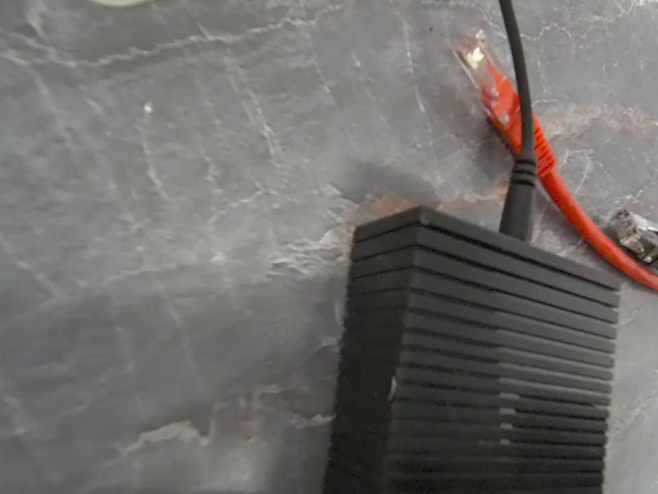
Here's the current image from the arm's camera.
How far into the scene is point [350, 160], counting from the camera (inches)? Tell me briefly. Depth: 4.5 inches.
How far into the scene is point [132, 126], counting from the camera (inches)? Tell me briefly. Depth: 3.7 inches.
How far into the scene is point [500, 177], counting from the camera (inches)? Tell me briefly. Depth: 5.4 inches.
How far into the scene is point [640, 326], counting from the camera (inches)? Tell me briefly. Depth: 6.6 inches.
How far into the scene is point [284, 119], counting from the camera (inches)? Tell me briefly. Depth: 4.3 inches.
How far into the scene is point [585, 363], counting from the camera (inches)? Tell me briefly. Depth: 3.9 inches.
